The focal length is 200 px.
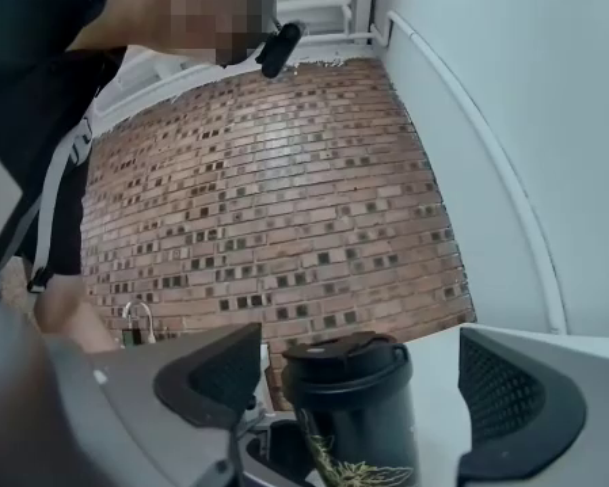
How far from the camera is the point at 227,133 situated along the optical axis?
1.053 meters

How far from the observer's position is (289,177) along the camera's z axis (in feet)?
2.993

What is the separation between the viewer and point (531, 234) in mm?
313

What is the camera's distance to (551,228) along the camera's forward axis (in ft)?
0.850

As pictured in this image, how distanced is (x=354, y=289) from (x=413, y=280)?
0.761 feet

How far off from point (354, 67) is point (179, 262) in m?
1.504

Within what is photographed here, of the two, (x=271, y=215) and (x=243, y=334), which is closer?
(x=243, y=334)

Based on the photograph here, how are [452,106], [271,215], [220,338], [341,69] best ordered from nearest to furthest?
[220,338] < [452,106] < [271,215] < [341,69]

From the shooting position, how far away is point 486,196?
18.70 inches

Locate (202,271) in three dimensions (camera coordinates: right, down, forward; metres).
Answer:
(-0.437, 0.122, 0.883)

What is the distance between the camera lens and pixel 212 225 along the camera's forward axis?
3.034 feet

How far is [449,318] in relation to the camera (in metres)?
0.650

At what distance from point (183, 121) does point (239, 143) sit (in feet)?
1.741

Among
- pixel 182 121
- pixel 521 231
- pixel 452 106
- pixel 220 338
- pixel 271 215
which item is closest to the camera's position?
pixel 220 338

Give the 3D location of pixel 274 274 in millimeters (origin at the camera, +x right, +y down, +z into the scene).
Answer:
(-118, 121, 821)

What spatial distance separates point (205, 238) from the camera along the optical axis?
91.8 centimetres

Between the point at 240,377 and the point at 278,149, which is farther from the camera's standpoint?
the point at 278,149

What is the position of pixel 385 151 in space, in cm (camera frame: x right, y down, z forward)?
(37.0, -44.1, 86.2)

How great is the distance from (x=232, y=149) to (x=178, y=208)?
1.285 ft

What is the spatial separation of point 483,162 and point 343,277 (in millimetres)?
639

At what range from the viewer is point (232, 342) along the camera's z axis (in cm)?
7.4

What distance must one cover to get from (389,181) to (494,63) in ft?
1.968

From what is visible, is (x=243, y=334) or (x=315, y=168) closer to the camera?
(x=243, y=334)
